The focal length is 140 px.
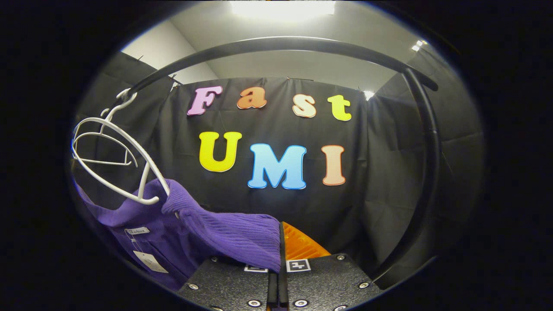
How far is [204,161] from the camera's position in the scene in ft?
2.79

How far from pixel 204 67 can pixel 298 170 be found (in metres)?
2.91

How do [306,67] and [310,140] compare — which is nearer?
[310,140]

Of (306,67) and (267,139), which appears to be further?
(306,67)

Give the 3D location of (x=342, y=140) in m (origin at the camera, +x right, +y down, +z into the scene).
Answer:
(0.463, -0.147, 0.903)

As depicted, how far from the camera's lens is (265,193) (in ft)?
2.71

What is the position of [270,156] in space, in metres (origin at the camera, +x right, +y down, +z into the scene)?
(-0.044, -0.019, 0.872)

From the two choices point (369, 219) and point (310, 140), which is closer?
point (369, 219)

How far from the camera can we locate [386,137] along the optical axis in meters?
0.68

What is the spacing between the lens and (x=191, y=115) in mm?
916

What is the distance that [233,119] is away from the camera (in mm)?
927

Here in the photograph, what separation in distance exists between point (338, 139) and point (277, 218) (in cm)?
72.7

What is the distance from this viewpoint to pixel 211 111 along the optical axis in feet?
3.05

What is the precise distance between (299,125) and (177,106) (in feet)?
3.52

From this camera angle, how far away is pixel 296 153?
0.88 meters

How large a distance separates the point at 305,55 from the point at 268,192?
8.298 ft

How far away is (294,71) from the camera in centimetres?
221.3
